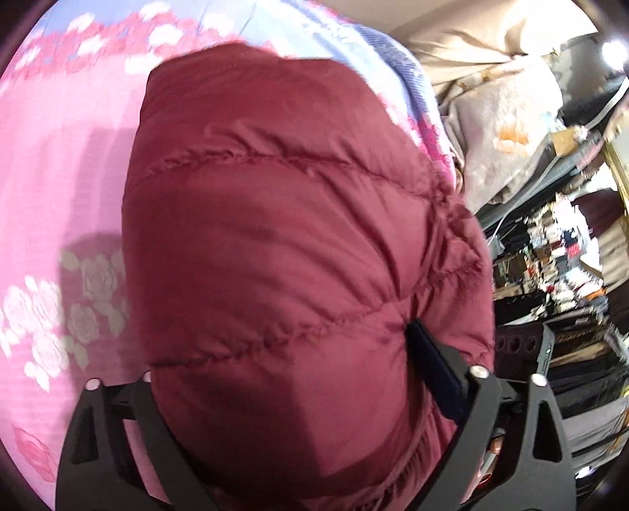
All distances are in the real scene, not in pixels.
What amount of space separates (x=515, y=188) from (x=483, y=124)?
22.2 centimetres

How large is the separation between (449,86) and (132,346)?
0.75 metres

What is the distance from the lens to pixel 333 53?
30.1cm

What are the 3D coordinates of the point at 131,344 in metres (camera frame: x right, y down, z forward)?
(-0.096, 0.046, 0.096)

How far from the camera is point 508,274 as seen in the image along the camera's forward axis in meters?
3.23

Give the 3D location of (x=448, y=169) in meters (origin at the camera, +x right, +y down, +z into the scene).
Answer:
(0.291, -0.189, 0.446)

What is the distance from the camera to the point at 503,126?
383 millimetres

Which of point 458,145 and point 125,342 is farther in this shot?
point 458,145

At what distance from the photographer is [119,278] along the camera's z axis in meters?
0.10

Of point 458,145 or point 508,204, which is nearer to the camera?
point 458,145

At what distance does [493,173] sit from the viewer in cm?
43.6

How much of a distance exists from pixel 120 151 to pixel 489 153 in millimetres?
643

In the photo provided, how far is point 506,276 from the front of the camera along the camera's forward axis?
3.26 m

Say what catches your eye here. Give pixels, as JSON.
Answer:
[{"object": "pink floral bedspread", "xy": [59, 165]}, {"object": "pink rose-print bedspread", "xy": [51, 189]}, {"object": "maroon quilted jacket", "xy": [299, 244]}]

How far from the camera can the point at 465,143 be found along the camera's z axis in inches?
17.85

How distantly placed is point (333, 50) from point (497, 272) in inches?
176.67

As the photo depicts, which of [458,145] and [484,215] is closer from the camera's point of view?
[458,145]

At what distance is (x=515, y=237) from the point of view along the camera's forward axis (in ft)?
10.56
